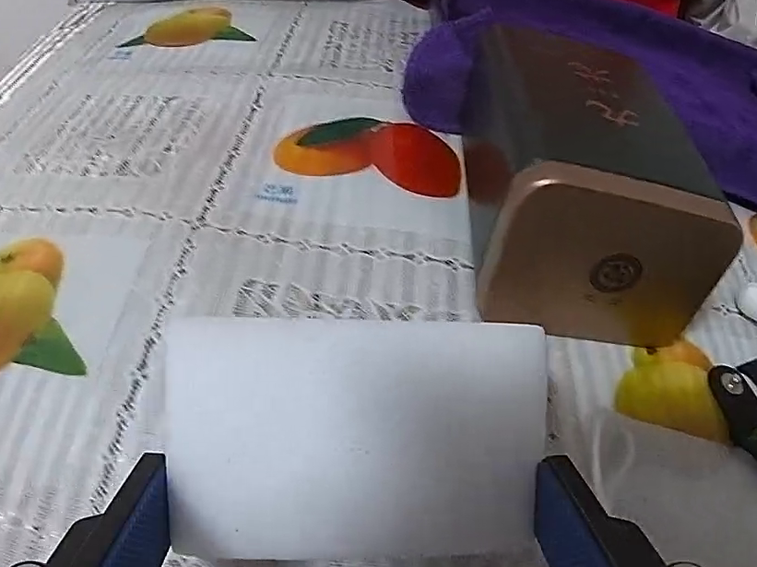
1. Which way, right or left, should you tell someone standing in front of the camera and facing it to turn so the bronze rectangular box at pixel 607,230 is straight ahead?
left
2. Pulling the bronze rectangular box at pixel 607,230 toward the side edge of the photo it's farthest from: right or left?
left
